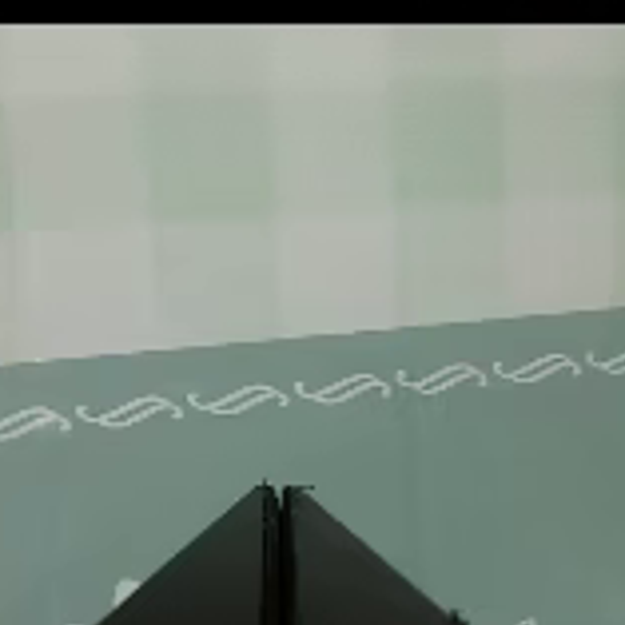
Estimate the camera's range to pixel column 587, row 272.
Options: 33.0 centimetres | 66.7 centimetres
33.0 centimetres
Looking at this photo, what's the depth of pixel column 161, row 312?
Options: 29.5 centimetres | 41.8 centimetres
29.5 centimetres
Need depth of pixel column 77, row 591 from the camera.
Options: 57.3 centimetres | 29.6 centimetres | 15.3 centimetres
29.6 centimetres
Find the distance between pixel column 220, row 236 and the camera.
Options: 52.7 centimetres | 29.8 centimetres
29.8 centimetres
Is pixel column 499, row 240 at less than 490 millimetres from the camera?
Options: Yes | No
Yes
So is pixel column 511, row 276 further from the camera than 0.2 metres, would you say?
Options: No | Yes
Yes
